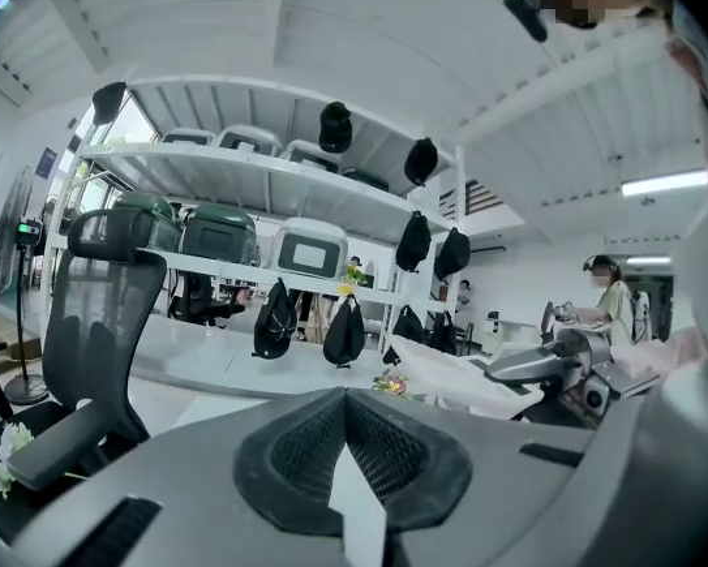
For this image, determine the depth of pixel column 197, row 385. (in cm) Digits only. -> 51.9
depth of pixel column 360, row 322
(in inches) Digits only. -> 28.2
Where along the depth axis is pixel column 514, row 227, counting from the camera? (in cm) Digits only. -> 303.5
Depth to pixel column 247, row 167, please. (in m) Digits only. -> 0.629
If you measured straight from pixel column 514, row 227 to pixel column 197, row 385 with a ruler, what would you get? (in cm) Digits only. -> 451.0
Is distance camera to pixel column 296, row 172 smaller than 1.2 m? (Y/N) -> Y
